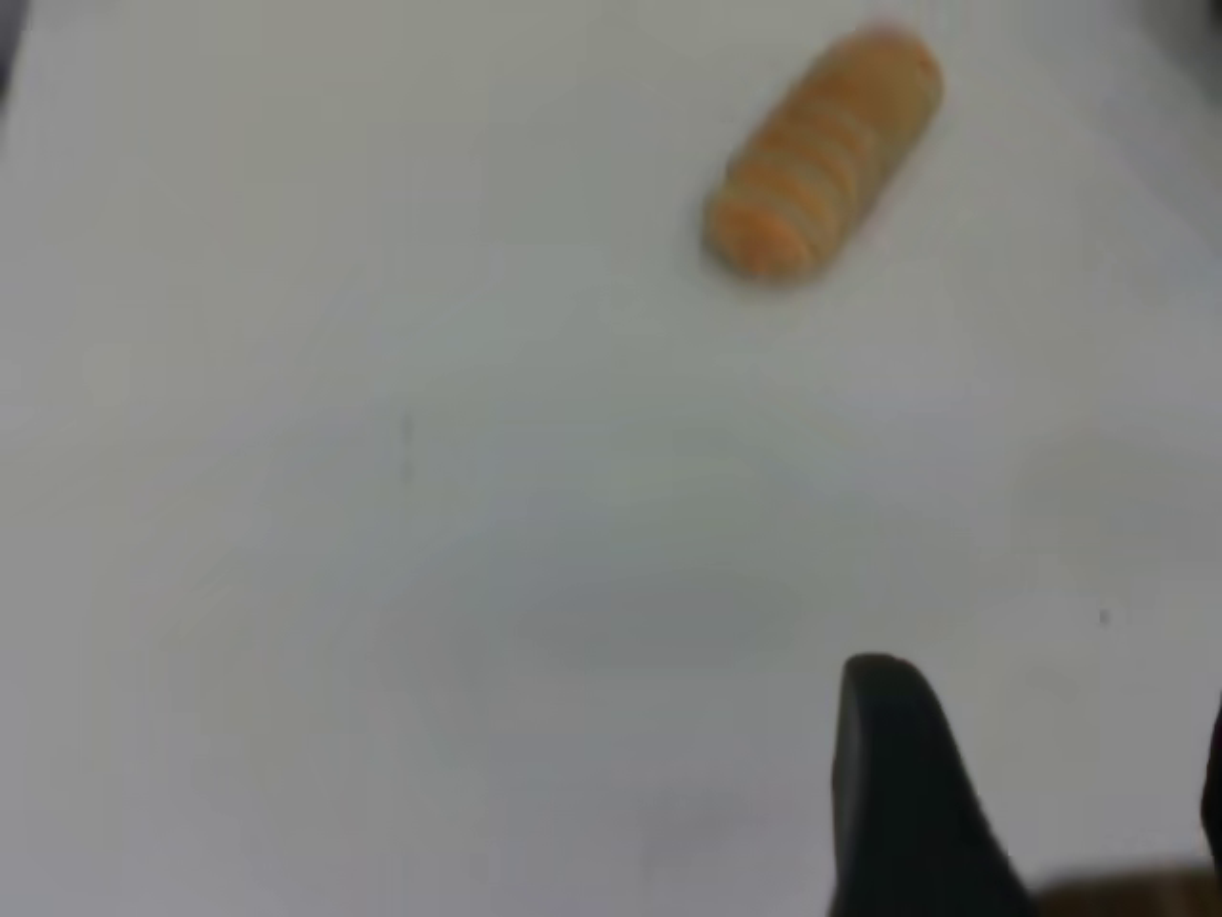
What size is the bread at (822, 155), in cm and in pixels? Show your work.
Actual span ≈ 14.6 cm
Endpoints: (735, 273), (913, 35)
Span in the image = √((913 - 735)² + (273 - 35)²) = 297 px
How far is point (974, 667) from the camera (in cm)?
45.4
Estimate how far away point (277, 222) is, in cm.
57.4
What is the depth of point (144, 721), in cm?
45.9
